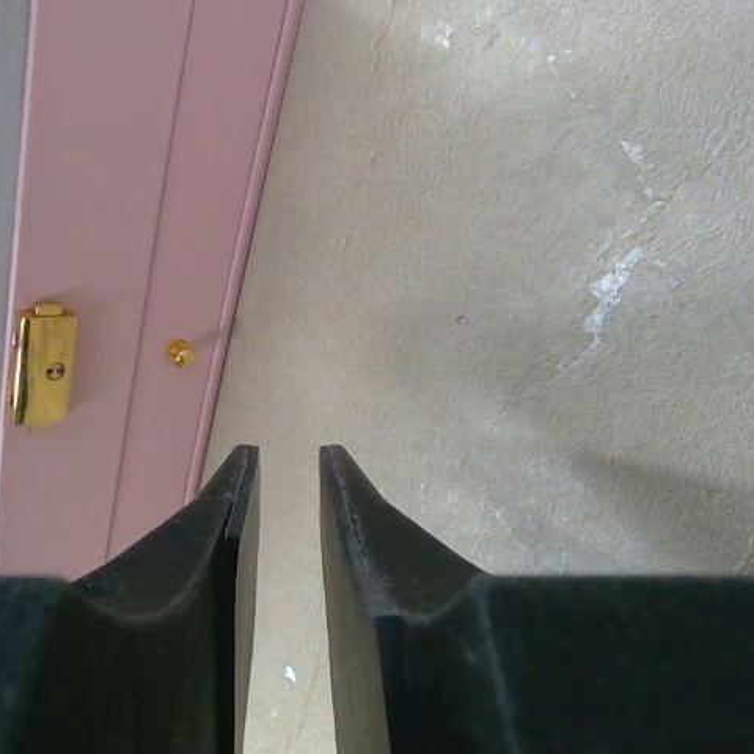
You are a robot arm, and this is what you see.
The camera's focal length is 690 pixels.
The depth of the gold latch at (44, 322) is 7 in.
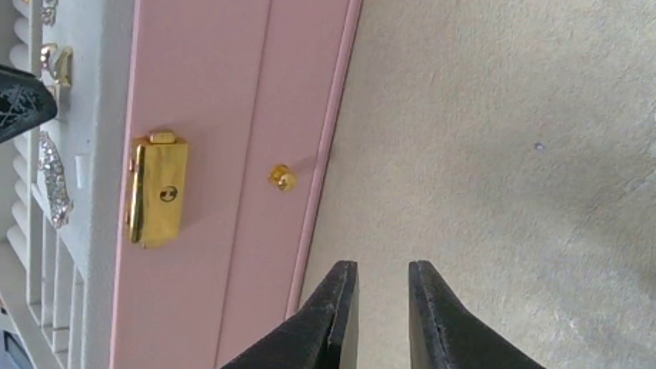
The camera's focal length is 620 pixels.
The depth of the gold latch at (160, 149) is 7 in.
